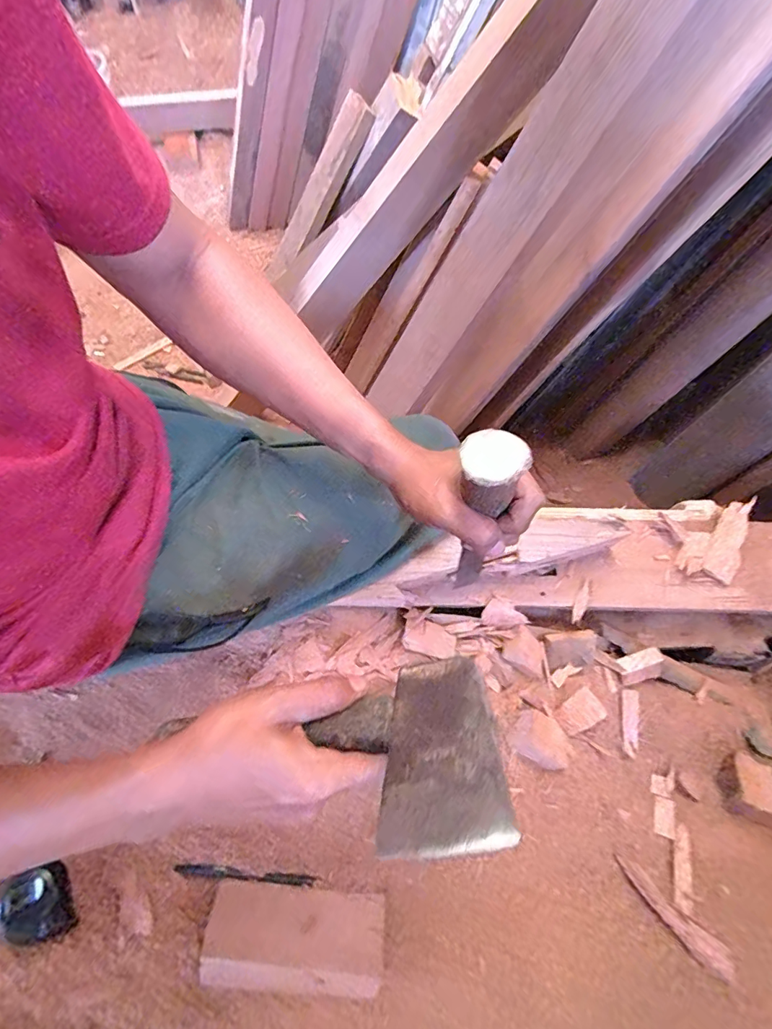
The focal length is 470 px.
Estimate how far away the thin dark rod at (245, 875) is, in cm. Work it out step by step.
Opposite edges: (174, 868), (315, 883)
True size ≈ 14.7 cm
Apparent size = √((315 − 174)² + (883 − 868)²) = 142 px
Distance = focal length × true size / apparent size = 470 × 14.7 / 142 = 48.7 cm
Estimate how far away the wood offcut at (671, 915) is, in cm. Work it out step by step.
Opposite edges: (616, 862), (735, 971)
True size ≈ 17.9 cm
Apparent size = √((735 − 616)² + (971 − 862)²) = 161 px
Distance = focal length × true size / apparent size = 470 × 17.9 / 161 = 52.3 cm
